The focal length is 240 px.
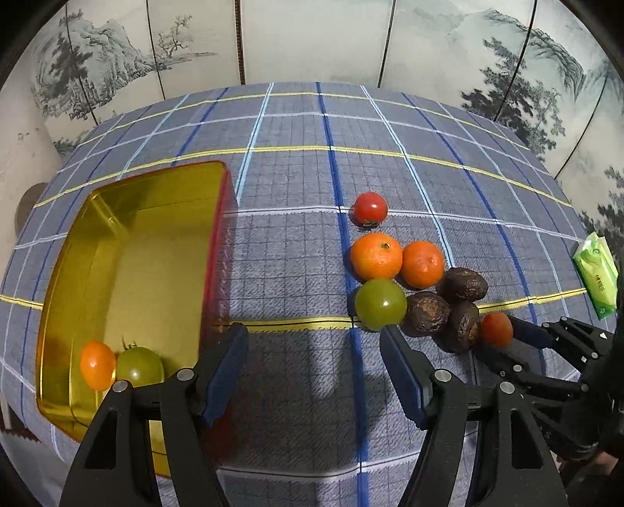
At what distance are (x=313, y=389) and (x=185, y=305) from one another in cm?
11.6

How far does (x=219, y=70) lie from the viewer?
2.016ft

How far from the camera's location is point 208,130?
0.303 m

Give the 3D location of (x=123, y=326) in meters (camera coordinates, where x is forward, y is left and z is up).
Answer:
(0.152, 0.162, -0.053)

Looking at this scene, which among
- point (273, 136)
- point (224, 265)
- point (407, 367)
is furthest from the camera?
point (273, 136)

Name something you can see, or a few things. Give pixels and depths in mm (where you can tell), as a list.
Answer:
- green tomato (140, 367): 115 mm
- mandarin (97, 366)
- painted folding screen (312, 39)
- gold-lined red toffee tin (129, 273): 177 mm
- red tomato (371, 207): 197 mm
- green tissue pack (596, 273)

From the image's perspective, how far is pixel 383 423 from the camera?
0.436 ft

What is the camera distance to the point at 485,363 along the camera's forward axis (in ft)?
0.473

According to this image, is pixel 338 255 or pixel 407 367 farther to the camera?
pixel 338 255

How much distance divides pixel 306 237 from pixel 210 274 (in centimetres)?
9.6

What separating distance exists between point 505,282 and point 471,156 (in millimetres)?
247

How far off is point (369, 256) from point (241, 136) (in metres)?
0.254

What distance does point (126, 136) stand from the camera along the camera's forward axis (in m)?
0.318

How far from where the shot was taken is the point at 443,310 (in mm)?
154

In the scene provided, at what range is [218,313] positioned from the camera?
142 mm

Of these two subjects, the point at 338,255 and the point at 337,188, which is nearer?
the point at 338,255

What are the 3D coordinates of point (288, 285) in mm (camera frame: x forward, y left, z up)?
(182, 19, -16)

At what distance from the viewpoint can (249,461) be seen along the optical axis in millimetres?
115
